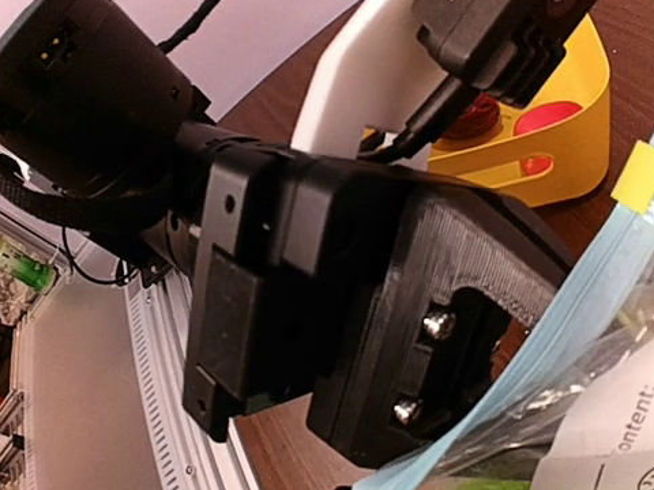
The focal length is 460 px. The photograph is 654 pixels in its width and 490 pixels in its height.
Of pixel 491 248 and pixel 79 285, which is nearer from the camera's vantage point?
pixel 491 248

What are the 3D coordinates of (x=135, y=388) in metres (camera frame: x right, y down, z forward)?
(-0.257, 0.188, 0.561)

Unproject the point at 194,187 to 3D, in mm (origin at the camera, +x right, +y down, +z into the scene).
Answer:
(-40, -18, 137)

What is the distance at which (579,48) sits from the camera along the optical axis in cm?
36.6

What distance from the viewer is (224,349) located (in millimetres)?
88

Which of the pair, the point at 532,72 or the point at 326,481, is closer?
the point at 532,72

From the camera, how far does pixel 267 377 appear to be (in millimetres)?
91

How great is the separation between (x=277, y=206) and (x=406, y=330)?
3.4 cm

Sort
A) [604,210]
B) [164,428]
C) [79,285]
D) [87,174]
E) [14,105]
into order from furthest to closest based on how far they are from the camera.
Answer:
[79,285] > [164,428] > [604,210] > [87,174] > [14,105]

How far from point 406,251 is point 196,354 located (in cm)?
4.8

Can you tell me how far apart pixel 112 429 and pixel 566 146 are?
2.029ft

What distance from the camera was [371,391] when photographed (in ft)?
0.302

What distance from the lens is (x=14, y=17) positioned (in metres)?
0.577

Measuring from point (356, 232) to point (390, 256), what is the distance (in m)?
0.012

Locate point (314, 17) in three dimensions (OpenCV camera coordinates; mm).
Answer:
(-29, -435, 812)

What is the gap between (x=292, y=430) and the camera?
15.90 inches

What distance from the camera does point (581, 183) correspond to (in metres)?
0.329

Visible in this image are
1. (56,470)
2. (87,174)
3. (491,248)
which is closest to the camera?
(491,248)

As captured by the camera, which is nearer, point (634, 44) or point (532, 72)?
point (532, 72)

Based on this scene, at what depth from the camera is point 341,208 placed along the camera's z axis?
7.7cm

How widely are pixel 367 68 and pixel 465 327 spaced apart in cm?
6.3

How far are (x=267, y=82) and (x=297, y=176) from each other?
752mm

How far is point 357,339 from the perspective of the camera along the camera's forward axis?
0.094 meters
